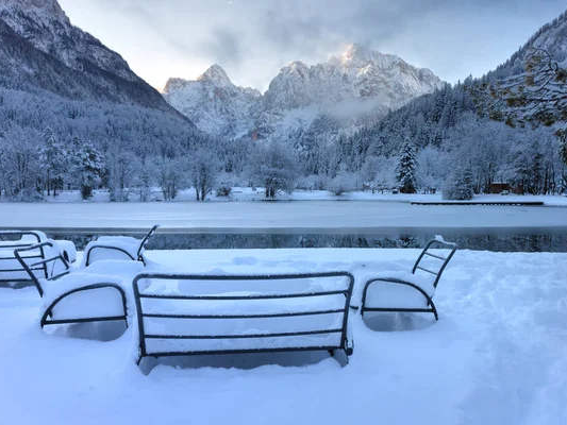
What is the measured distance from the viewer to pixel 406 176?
184ft

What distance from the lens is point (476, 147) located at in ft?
172

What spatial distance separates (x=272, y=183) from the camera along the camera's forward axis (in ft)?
161

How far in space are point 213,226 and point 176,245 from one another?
15.2 feet

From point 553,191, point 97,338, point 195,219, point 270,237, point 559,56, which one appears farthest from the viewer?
point 553,191

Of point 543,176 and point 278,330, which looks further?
point 543,176

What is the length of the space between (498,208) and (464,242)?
2042cm

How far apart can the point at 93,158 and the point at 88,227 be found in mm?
46744

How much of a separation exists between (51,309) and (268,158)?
157ft

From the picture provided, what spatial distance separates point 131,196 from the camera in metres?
48.9

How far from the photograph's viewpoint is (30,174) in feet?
149

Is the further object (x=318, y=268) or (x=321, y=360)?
(x=318, y=268)

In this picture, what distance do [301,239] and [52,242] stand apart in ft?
26.7

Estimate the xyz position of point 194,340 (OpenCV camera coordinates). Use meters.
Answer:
(-0.63, 0.91, 2.36)

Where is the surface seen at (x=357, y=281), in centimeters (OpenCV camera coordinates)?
(79, 72, 347)

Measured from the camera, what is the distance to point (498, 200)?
39.4m

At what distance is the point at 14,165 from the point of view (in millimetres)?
44650

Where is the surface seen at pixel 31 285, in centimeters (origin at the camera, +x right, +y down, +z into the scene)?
(-351, 101, 467)

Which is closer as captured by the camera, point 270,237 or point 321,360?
point 321,360

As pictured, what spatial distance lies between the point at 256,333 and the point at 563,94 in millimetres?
5595

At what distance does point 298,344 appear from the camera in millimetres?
2358

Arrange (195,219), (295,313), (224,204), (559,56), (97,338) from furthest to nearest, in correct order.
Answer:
(224,204)
(195,219)
(559,56)
(97,338)
(295,313)

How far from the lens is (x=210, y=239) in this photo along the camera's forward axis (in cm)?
1174
